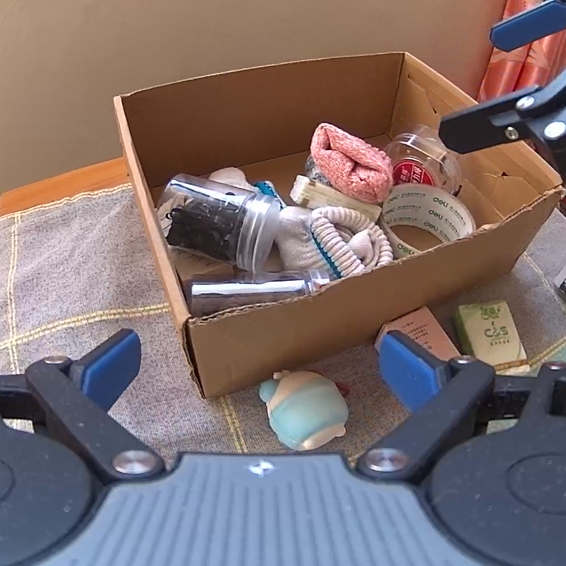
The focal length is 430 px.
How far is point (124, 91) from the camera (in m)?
0.602
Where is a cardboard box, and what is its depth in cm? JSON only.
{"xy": [254, 118], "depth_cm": 38.2}
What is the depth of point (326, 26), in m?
0.653
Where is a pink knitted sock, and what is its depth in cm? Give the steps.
Pixel: (359, 170)
Edge pixels: (310, 145), (390, 186)
Size in the image = √((390 − 310)² + (186 − 145)²) = 90 px
Actual size ≈ 6.4 cm
Distance = focal length × actual size / size in the image = 430 × 6.4 / 90 = 30.6 cm
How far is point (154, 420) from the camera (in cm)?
25.4
